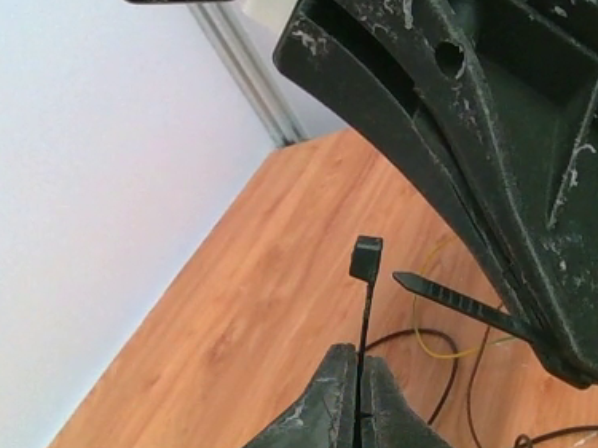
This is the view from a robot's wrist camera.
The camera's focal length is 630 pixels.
<question>Depth check: which is nearer the camera, the point at [184, 169] or the point at [410, 209]?</question>
<answer>the point at [410, 209]</answer>
<question>Is the point at [342, 184] farther from the camera than the point at [182, 423]?</question>
<answer>yes</answer>
<question>What's the camera depth reading for the point at [362, 53], in millimeters?</question>
<answer>167 millimeters</answer>
<question>how far away is the point at [171, 246] from the camera in this shot
I need it in millimeters.</question>
<answer>739 millimeters</answer>
<question>How far off is the point at [342, 184] from the point at [184, 169], in millimeters?</question>
<answer>212 millimeters</answer>
<question>Estimate depth: the point at [42, 255]. I need it in millimeters.</question>
<answer>619 millimeters</answer>
